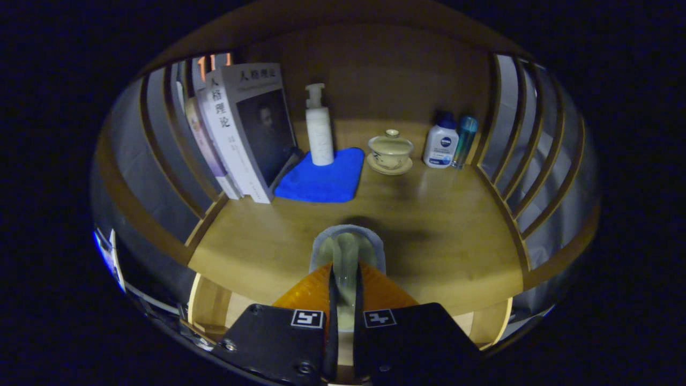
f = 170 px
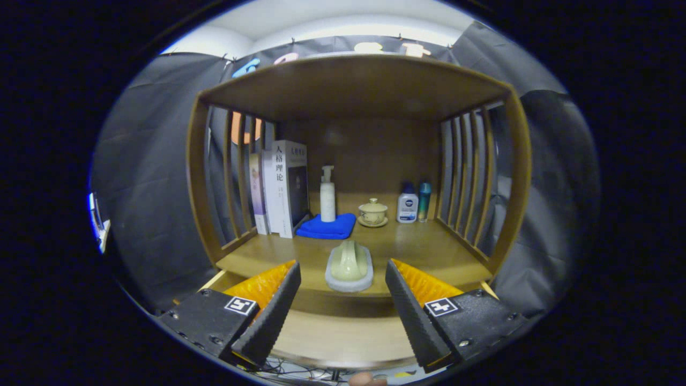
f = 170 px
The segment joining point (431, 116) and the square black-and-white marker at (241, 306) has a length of 552 mm.
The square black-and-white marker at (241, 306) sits 57 mm from the camera.
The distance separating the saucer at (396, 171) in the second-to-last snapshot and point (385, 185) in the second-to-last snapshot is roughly 37 mm.
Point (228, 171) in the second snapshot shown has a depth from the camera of 298 mm.
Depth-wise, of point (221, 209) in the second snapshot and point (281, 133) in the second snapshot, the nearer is point (281, 133) in the second snapshot.
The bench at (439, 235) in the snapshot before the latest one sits 209 mm from the camera.
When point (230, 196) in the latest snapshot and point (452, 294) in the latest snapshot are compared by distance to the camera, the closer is point (452, 294) in the latest snapshot.
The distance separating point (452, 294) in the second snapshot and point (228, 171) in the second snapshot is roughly 411 mm.
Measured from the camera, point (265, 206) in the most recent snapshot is 399 mm away.
